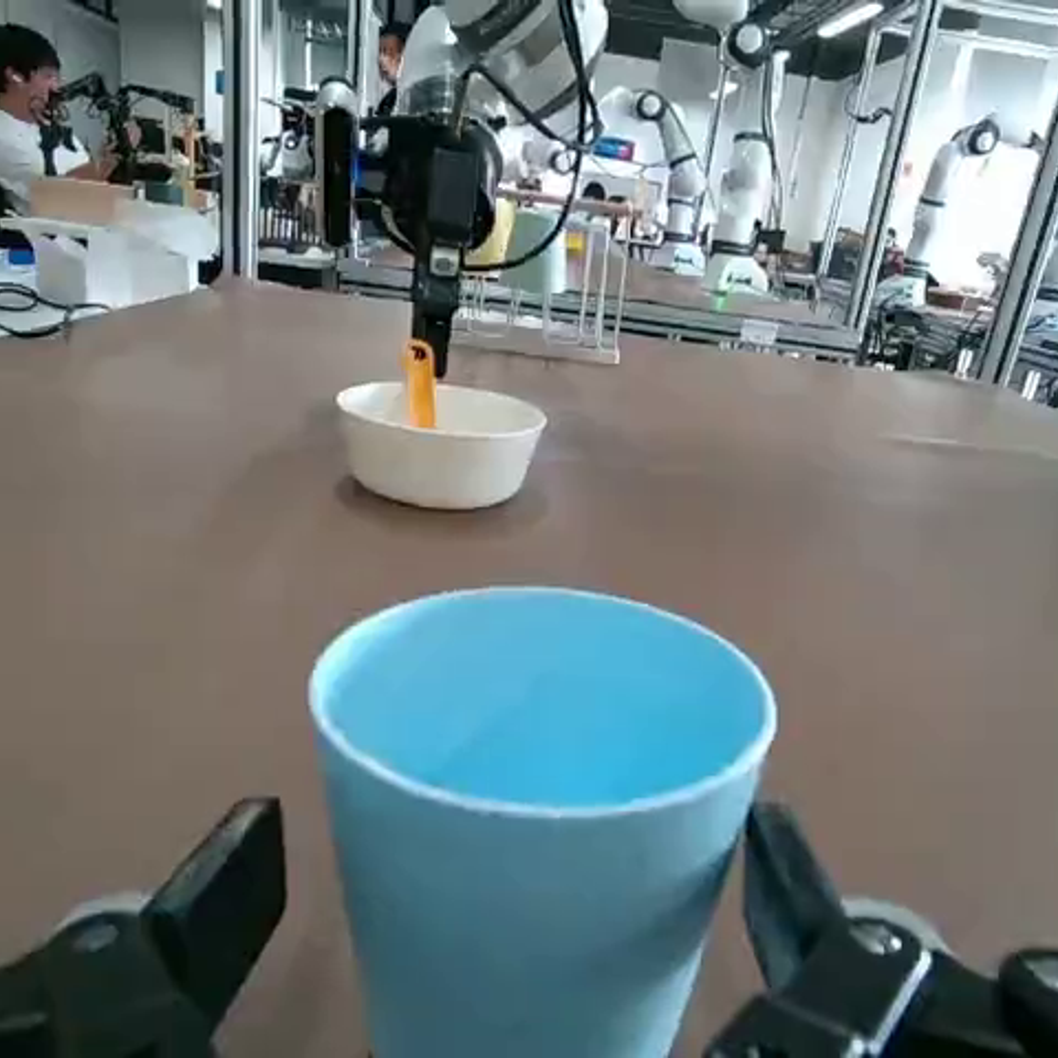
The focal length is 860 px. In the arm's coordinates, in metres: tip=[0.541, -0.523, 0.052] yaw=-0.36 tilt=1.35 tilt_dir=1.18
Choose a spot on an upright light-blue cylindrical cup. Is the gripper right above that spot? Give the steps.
Upright light-blue cylindrical cup: pixel (541, 730)
Where the gripper would land: (492, 1036)
Gap right in the picture ≈ 0.003 m
Gap up in the picture ≈ 0.026 m
Picture right, in the arm's axes = (cos(yaw), sin(yaw)) = (cos(-0.36), sin(-0.36)) = (0.936, -0.352)
Picture up, in the arm's axes = (-sin(yaw), cos(yaw)) = (0.352, 0.936)
Move = gap right * picture right + gap up * picture up = 0.003 * (0.936, -0.352) + 0.026 * (0.352, 0.936) = (0.012, 0.023) m
Goal = tip + move = (0.541, -0.523) + (0.012, 0.023) = (0.553, -0.500) m
Distance to move = sqrt(0.012^2 + 0.023^2) = 0.026 m
Lined up (within 0.02 m)? 0.026 >= 0.02, so no
